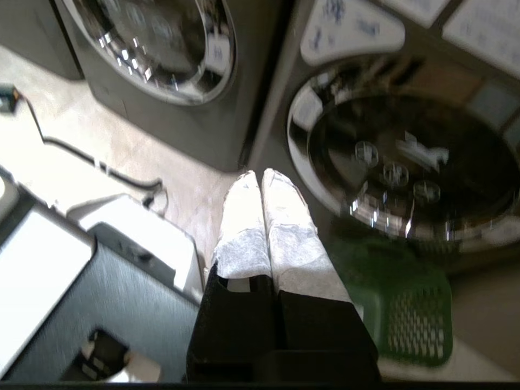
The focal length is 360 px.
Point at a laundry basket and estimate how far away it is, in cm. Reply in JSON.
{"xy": [397, 303], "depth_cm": 112.9}
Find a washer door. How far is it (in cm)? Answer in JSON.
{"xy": [406, 168], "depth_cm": 73.2}
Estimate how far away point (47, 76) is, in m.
1.403
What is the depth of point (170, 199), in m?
1.264
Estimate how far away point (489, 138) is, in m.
0.574
